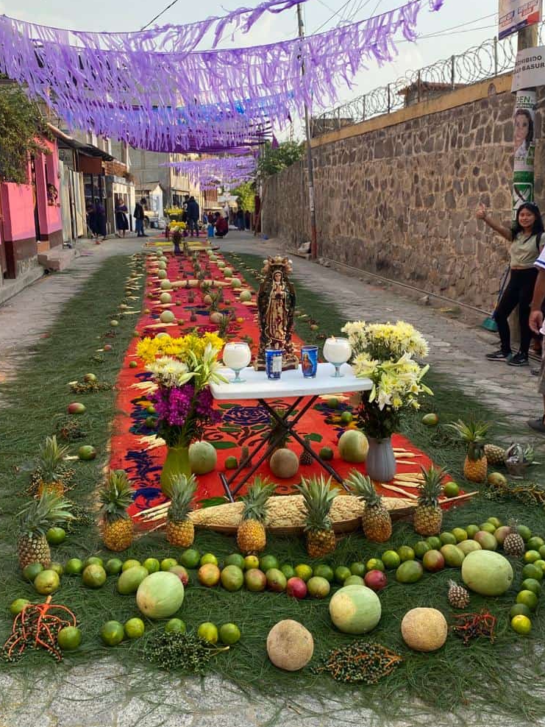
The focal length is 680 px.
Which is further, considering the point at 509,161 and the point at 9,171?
the point at 9,171

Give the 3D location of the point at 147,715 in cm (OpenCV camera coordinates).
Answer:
(-47, 132, 254)

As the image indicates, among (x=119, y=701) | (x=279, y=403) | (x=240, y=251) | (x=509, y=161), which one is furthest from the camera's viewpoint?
(x=240, y=251)

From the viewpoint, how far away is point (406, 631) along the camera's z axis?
291 cm

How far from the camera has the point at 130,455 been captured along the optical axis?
5.11 metres

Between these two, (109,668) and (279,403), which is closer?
(109,668)

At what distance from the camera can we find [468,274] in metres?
11.5

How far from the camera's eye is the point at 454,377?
7401 mm

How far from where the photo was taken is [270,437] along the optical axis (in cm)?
465

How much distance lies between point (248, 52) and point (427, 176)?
529cm

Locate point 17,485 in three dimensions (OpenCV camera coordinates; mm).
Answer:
(-1721, 821, 4578)

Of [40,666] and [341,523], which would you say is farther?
[341,523]

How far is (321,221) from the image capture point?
70.3 ft

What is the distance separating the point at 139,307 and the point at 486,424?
839 centimetres

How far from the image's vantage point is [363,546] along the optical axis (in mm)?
3763

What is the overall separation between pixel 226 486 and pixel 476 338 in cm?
615

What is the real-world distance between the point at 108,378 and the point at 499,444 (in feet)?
13.2

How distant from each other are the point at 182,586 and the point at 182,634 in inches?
10.0

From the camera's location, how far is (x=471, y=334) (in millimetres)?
9828

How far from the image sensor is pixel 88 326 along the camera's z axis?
10.3 meters

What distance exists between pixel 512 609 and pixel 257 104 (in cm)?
918

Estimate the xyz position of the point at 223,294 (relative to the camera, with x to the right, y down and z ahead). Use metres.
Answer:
(-0.97, -1.38, 13.59)

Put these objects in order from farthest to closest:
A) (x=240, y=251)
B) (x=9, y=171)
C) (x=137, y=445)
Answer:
1. (x=240, y=251)
2. (x=9, y=171)
3. (x=137, y=445)
